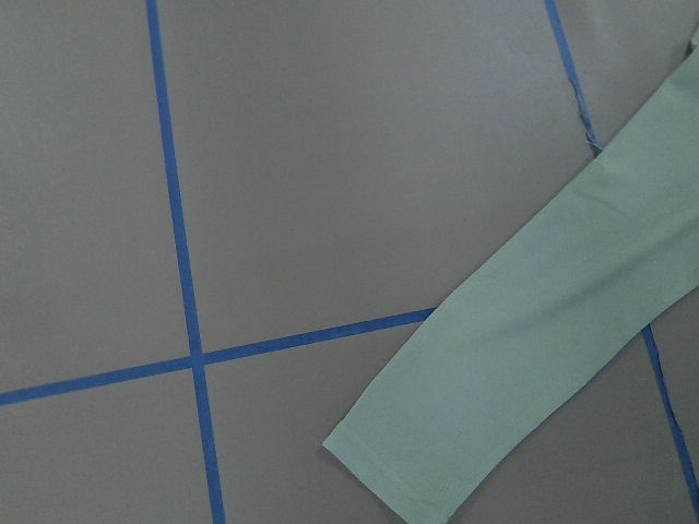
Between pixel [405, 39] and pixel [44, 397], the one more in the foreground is pixel [44, 397].
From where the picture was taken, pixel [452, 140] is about 0.49 m away.
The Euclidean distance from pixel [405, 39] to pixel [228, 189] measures 0.23 m.
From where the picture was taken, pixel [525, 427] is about 0.44 m away.
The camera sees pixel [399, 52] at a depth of 0.50 m.
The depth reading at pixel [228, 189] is 0.46 m.
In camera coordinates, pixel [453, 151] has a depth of 0.49 m.
